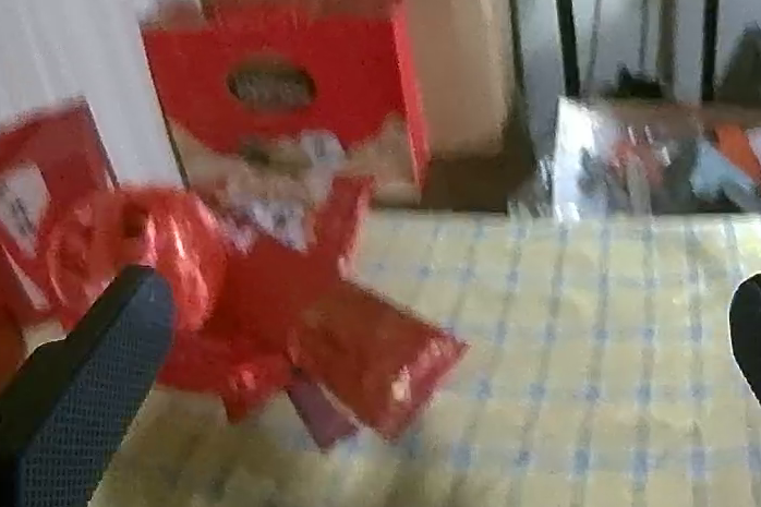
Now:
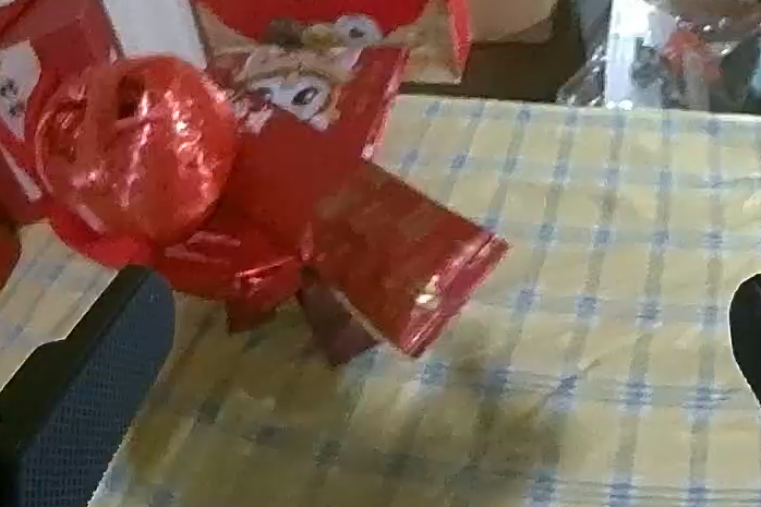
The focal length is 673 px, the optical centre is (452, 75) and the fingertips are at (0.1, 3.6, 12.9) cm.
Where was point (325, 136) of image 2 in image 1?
[304, 255]
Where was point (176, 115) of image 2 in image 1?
[176, 238]
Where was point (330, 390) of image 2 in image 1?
[322, 470]
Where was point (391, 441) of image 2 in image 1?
out of view
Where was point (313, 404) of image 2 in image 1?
[308, 482]
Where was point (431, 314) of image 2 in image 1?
[404, 403]
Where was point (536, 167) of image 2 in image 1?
[490, 276]
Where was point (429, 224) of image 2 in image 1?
[398, 327]
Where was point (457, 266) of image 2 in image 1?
[425, 362]
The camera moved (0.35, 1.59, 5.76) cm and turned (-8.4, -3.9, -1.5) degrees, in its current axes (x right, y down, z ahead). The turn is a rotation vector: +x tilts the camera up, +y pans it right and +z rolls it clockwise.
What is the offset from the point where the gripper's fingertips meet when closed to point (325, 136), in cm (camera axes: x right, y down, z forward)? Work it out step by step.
Match in image 1: (304, 255)
Lens distortion: too large to triangulate
Depth: about 37.1 cm
Right of the camera = (x - centre x) * depth / focal length = (325 - 452) * 37.1 / 673 = -7.0 cm
Down from the camera = (y - centre y) * depth / focal length = (136 - 75) * 37.1 / 673 = 3.4 cm
Offset = (right, down, depth) - fingertips = (-7.0, 3.4, 37.1) - (0.1, 3.6, 12.9) = (-7.1, -0.2, 24.2) cm
Would the fingertips close on that exact spot? no
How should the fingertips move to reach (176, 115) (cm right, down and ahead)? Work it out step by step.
Match in image 1: (176, 238)
Lens distortion: too large to triangulate
Depth: about 30.5 cm
Right of the camera: about -13.3 cm
Down from the camera: about 1.9 cm
Offset = (right, down, depth) - fingertips = (-13.3, 1.9, 30.5) - (0.1, 3.6, 12.9) = (-13.4, -1.7, 17.6) cm
Would the fingertips close on that exact spot? no
